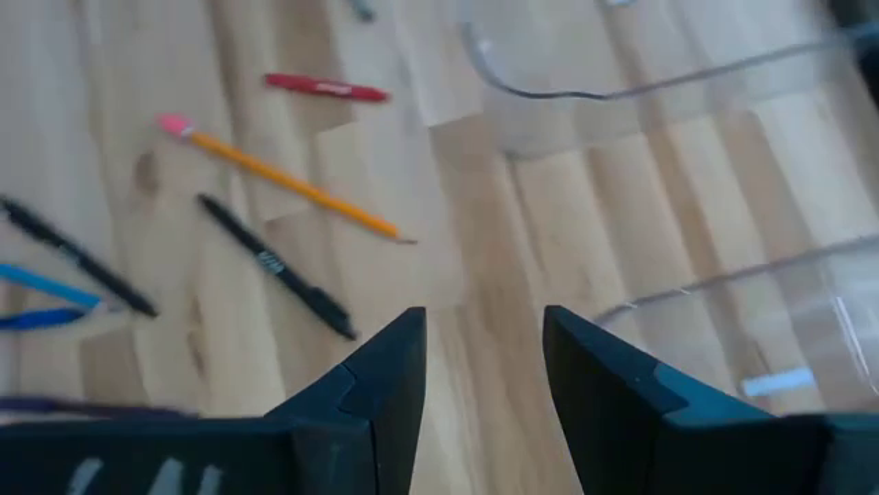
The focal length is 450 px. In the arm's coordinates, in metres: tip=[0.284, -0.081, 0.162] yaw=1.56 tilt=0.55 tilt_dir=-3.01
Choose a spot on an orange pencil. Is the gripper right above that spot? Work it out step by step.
Orange pencil: at (282, 175)
Where the gripper would land: (490, 329)
Offset right in the picture ≈ -0.138 m
Offset up in the picture ≈ 0.102 m
Picture right, in the arm's axes = (cos(yaw), sin(yaw)) = (cos(1.56), sin(1.56)) = (0.011, 1.000)
Picture up, in the arm's axes = (-sin(yaw), cos(yaw)) = (-1.000, 0.011)
Move = offset right * picture right + offset up * picture up = -0.138 * (0.011, 1.000) + 0.102 * (-1.000, 0.011) = (-0.104, -0.137) m
New position = tip + move = (0.284, -0.081) + (-0.104, -0.137) = (0.180, -0.218) m
Distance to move = sqrt((-0.104)^2 + (-0.137)^2) = 0.172 m
Lined up (within 0.02 m)? 0.172 >= 0.02, so no
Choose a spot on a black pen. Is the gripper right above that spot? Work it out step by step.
Black pen: at (275, 266)
Where the gripper would land: (490, 329)
Offset right in the picture ≈ -0.139 m
Offset up in the picture ≈ 0.040 m
Picture right, in the arm's axes = (cos(yaw), sin(yaw)) = (cos(1.56), sin(1.56)) = (0.011, 1.000)
Picture up, in the arm's axes = (-sin(yaw), cos(yaw)) = (-1.000, 0.011)
Move = offset right * picture right + offset up * picture up = -0.139 * (0.011, 1.000) + 0.040 * (-1.000, 0.011) = (-0.042, -0.139) m
New position = tip + move = (0.284, -0.081) + (-0.042, -0.139) = (0.242, -0.220) m
Distance to move = sqrt((-0.042)^2 + (-0.139)^2) = 0.145 m
Lined up (within 0.02 m)? 0.145 >= 0.02, so no
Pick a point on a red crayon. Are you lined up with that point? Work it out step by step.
Red crayon: at (327, 90)
Where the gripper would land: (490, 329)
Offset right in the picture ≈ -0.110 m
Offset up in the picture ≈ 0.163 m
Picture right, in the arm's axes = (cos(yaw), sin(yaw)) = (cos(1.56), sin(1.56)) = (0.011, 1.000)
Picture up, in the arm's axes = (-sin(yaw), cos(yaw)) = (-1.000, 0.011)
Move = offset right * picture right + offset up * picture up = -0.110 * (0.011, 1.000) + 0.163 * (-1.000, 0.011) = (-0.164, -0.108) m
New position = tip + move = (0.284, -0.081) + (-0.164, -0.108) = (0.120, -0.189) m
Distance to move = sqrt((-0.164)^2 + (-0.108)^2) = 0.196 m
Lined up (within 0.02 m)? 0.196 >= 0.02, so no
